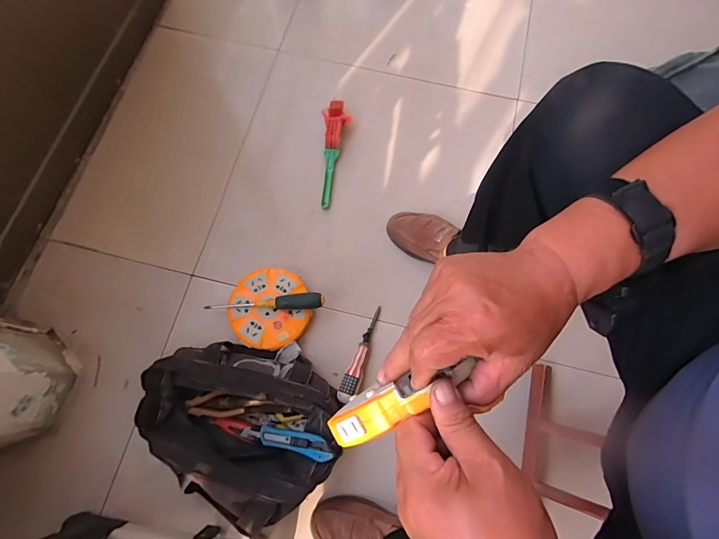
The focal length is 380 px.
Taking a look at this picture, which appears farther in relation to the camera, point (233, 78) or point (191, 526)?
point (233, 78)

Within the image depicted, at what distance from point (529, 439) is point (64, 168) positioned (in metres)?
1.055

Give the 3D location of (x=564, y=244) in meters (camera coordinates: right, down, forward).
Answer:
(0.139, -0.017, 0.256)

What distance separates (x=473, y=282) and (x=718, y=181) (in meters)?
0.164

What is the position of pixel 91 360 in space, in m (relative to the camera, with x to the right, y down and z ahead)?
(-0.500, 0.171, 0.702)

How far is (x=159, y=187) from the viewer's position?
851mm

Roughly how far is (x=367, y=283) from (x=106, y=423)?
53.5cm

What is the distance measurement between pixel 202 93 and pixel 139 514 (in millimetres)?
879

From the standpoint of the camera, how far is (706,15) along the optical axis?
1009 mm

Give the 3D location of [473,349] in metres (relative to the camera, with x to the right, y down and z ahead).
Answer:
(0.070, 0.049, 0.232)

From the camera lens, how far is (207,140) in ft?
2.876

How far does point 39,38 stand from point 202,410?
28.12 inches

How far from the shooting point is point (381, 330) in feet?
2.386

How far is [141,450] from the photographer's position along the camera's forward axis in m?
0.693

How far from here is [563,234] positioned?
26.0cm

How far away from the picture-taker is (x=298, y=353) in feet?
2.302

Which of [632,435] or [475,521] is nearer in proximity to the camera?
[475,521]

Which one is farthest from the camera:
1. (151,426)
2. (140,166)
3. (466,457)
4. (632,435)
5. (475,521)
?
(140,166)

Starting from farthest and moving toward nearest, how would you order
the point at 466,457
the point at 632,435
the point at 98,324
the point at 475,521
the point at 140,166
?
1. the point at 140,166
2. the point at 98,324
3. the point at 632,435
4. the point at 466,457
5. the point at 475,521

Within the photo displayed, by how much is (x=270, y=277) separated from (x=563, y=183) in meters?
0.532

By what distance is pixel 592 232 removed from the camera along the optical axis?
0.821 feet

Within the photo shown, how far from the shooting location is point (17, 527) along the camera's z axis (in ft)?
1.982

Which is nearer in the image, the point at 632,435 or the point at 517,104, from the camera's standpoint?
the point at 632,435
